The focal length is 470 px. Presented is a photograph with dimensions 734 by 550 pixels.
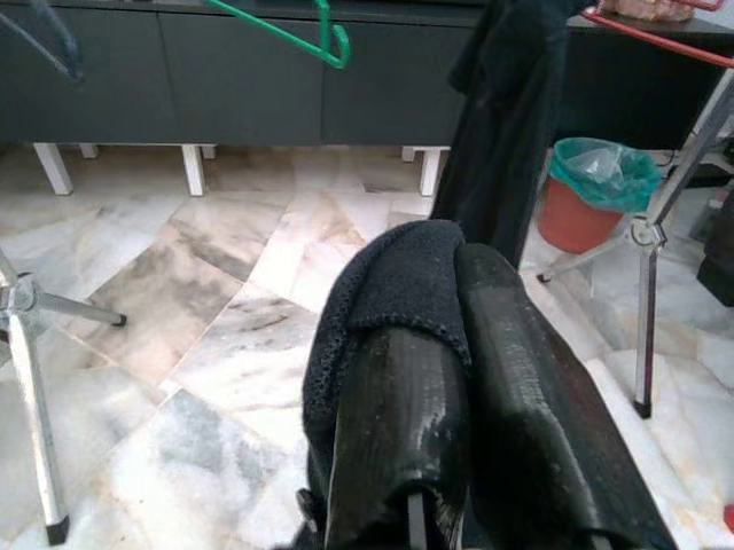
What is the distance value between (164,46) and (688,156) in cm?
110.1

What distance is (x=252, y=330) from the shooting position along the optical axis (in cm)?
102.4

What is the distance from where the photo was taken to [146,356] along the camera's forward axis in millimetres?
947

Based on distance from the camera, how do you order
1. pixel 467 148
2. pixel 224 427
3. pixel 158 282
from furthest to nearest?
pixel 158 282
pixel 224 427
pixel 467 148

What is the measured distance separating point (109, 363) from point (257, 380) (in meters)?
0.300

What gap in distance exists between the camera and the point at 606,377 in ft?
3.261

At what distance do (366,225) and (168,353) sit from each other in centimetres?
65.1

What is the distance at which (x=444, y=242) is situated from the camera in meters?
0.092

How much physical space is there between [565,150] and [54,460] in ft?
4.457

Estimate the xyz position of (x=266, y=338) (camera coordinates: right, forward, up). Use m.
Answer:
(-0.223, 1.009, -0.157)

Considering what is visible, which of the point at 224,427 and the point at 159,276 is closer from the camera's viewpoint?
the point at 224,427

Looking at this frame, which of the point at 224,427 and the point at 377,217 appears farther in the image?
the point at 377,217

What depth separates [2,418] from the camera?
32.80 inches

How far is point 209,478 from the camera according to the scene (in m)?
0.774

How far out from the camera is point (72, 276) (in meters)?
1.106

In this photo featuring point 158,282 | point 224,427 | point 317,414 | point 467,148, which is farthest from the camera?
point 158,282

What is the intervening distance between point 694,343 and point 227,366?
1.064 metres

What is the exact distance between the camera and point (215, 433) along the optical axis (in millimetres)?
834

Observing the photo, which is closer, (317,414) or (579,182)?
(317,414)

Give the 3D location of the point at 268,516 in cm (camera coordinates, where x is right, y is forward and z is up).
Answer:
(-16.0, 73.5, -39.7)

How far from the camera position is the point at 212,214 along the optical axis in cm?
134.0

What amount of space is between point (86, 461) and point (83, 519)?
9.8 cm

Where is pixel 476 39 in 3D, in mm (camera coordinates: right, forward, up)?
(142, 622, 302)
